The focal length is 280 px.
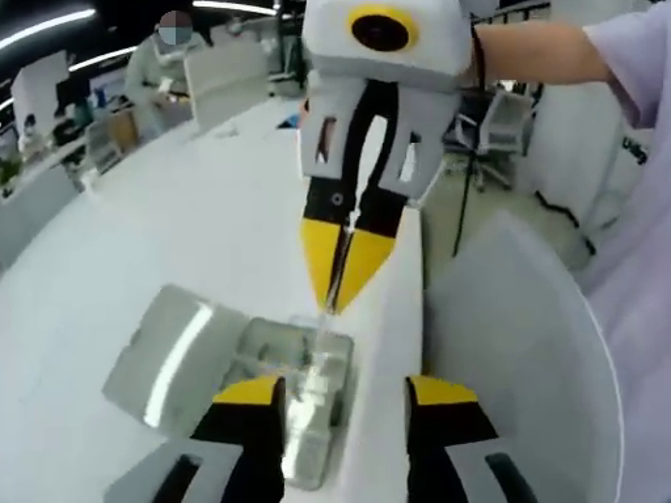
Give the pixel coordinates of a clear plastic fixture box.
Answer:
(302, 405)

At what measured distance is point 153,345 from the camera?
244 millimetres

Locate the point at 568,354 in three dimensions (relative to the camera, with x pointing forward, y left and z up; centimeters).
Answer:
(15.6, -19.0, -8.3)

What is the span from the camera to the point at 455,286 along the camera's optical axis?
32.6 cm

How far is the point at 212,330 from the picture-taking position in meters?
0.278

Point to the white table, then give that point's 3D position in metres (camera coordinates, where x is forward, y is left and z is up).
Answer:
[105, 256], at (0.451, 0.498, -0.006)

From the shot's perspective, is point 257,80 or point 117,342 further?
point 257,80

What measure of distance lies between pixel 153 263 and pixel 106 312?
0.424 feet

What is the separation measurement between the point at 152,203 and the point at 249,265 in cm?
40.3

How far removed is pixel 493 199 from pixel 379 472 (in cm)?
233.9

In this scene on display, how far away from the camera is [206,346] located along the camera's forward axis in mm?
264

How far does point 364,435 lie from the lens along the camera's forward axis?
9.32 inches

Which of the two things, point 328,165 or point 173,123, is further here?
point 173,123

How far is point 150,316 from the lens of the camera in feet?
0.864

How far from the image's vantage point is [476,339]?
0.267m

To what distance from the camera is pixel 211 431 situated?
2.54 inches

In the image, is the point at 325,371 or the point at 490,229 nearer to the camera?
the point at 325,371

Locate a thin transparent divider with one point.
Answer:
(323, 332)

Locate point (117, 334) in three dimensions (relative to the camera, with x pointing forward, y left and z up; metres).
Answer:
(0.313, 0.333, -0.124)

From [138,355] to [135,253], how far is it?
1.022 feet
